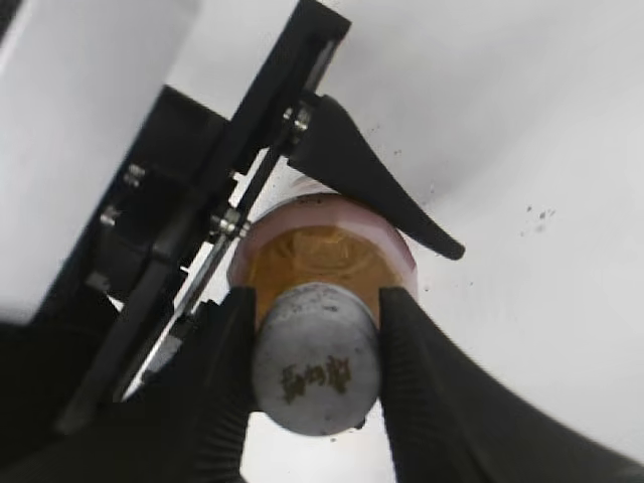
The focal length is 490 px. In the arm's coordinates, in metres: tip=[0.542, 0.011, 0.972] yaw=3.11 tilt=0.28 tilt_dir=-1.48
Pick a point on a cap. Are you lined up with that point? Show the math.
Cap: at (314, 373)
Spot straight below the gripper: (319, 327)
Gap right in the image ≈ 0.000 m
Gap up in the image ≈ -0.002 m
Image right, in the arm's axes = (cos(yaw), sin(yaw)) = (cos(3.11), sin(3.11)) = (-1.000, 0.032)
Image up, in the arm's axes = (-sin(yaw), cos(yaw)) = (-0.032, -1.000)
Move = gap right * image right + gap up * image up = 0.000 * (-1.000, 0.032) + (-0.002) * (-0.032, -1.000) = (0.000, 0.002) m
New position = tip + move = (0.542, 0.011) + (0.000, 0.002) = (0.542, 0.013) m
Distance to move = sqrt(0.000^2 + 0.002^2) = 0.002 m
Lined up (within 0.02 m)? 0.002 < 0.02, so yes
